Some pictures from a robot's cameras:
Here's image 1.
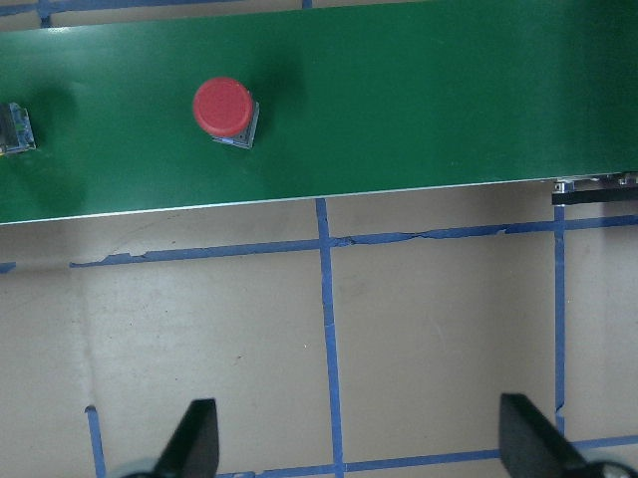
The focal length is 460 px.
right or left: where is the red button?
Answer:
Left.
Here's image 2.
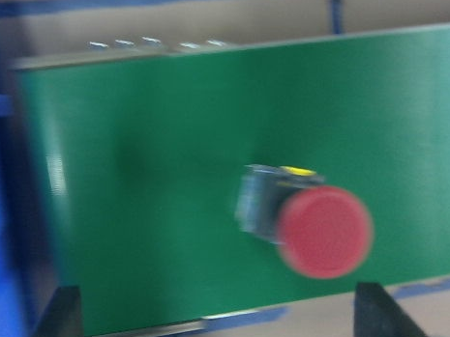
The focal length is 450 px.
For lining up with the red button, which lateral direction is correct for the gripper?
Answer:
Right.
